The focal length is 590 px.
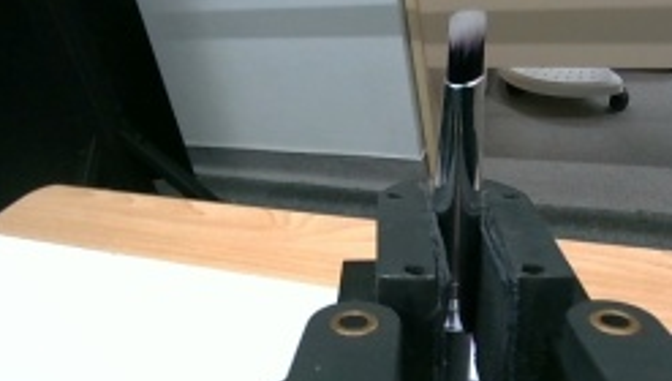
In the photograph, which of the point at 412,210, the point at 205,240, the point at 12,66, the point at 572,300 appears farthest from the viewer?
the point at 12,66

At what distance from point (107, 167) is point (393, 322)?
1608mm

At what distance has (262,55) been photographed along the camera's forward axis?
1569mm

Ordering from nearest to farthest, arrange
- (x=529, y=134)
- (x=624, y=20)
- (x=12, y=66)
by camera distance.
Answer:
(x=624, y=20) < (x=12, y=66) < (x=529, y=134)

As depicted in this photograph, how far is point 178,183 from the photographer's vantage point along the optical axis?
1560 mm

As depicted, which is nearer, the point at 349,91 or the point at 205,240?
the point at 205,240

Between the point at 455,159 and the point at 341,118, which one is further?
the point at 341,118

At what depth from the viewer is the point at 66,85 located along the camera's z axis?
1.488m

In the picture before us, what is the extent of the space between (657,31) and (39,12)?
1.331 m

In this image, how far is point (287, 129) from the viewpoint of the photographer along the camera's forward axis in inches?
65.70

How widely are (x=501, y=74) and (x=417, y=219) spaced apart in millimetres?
1858

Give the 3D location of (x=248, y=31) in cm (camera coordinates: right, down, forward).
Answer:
(-21.8, -40.8, 154.6)

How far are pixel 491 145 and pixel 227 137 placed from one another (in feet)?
2.521

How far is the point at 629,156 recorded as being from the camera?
4.761ft

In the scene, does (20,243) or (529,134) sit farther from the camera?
(529,134)

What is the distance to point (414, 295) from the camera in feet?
0.259

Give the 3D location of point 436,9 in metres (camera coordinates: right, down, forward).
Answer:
(0.230, -0.409, 1.319)

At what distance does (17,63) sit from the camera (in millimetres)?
1426

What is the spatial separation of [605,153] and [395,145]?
550 millimetres

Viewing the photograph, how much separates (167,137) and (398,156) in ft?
1.942

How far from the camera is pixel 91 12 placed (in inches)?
54.69

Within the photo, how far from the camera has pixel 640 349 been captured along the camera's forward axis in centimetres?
6.3

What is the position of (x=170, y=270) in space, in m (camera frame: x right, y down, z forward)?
(-0.111, 0.055, 0.415)
